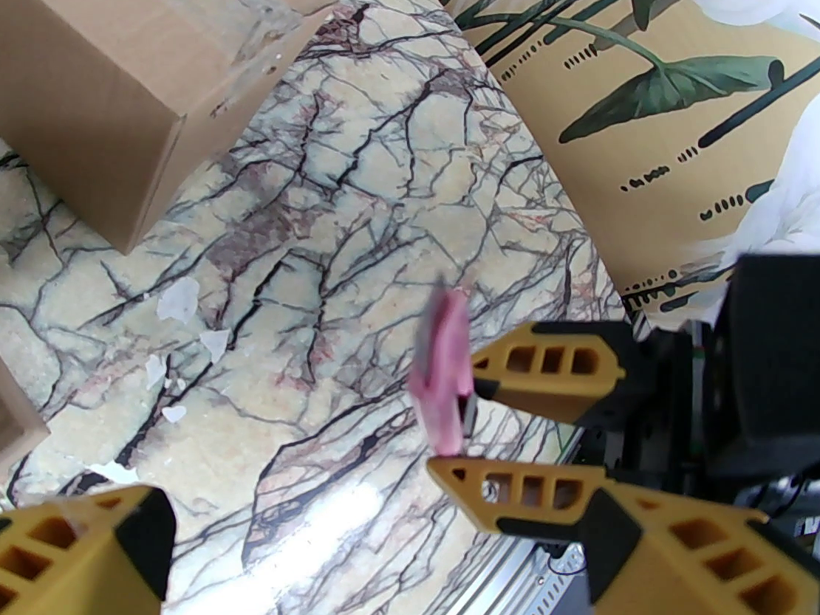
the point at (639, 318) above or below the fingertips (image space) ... above
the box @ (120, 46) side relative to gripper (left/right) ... left
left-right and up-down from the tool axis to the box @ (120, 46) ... left 9 centimetres / up 9 centimetres
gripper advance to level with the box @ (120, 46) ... 13 centimetres
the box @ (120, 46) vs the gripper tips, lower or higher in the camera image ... higher
